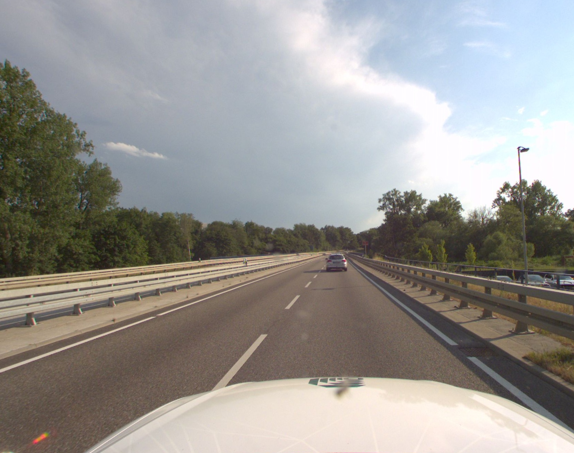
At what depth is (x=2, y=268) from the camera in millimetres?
56937

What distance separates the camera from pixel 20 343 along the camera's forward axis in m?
6.88

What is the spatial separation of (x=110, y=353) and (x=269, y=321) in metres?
3.31

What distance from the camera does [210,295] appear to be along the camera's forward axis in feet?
46.4

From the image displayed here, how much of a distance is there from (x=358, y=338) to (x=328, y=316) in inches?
95.1

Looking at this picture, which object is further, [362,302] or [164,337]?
[362,302]

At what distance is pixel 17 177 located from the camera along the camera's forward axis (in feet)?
180

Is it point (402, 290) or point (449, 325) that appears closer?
point (449, 325)

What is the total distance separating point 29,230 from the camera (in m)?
57.3

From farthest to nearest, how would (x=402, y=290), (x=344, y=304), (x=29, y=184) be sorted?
(x=29, y=184), (x=402, y=290), (x=344, y=304)

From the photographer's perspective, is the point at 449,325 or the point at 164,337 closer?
the point at 449,325

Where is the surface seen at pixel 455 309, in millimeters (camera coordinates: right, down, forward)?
(4384, 2110, 7987)

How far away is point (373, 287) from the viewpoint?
15.2 meters

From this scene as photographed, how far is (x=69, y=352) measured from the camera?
6229 mm

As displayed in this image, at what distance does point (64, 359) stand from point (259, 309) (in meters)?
5.08

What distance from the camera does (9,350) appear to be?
6370mm

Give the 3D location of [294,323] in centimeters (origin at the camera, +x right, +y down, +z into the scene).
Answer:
(22, 226, 770)

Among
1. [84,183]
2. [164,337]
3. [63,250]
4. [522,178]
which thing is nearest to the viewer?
[164,337]

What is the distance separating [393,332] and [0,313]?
24.6ft

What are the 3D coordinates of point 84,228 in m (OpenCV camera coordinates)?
(-40.01, 0.81, 74.24)

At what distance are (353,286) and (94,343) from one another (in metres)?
11.3

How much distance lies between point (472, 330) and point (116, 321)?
8.17 metres

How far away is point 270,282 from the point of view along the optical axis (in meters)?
19.6
